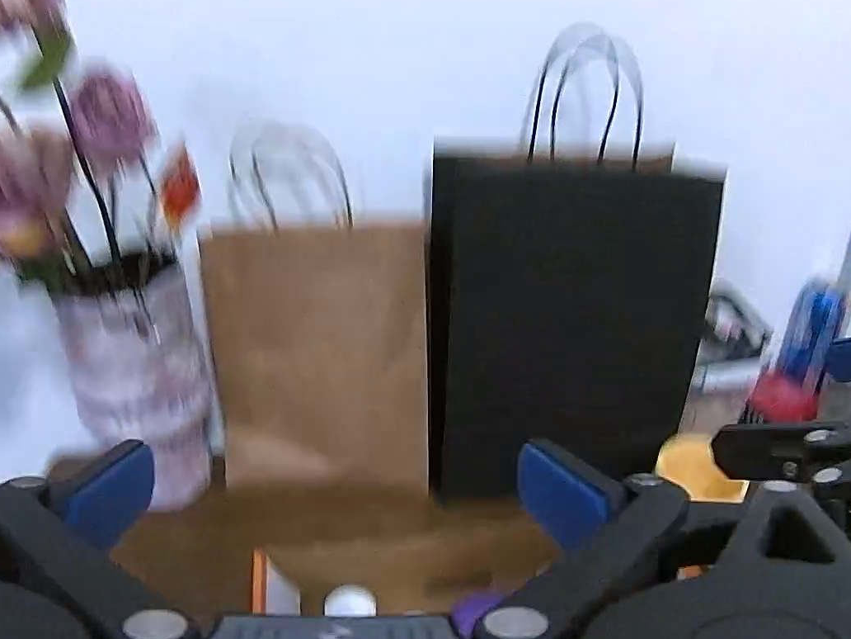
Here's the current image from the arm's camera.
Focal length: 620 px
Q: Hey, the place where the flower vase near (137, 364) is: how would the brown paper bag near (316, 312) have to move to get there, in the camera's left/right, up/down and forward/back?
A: left by 0.150 m, then down by 0.043 m, then back by 0.053 m
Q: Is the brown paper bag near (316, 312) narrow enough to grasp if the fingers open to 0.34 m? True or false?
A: true
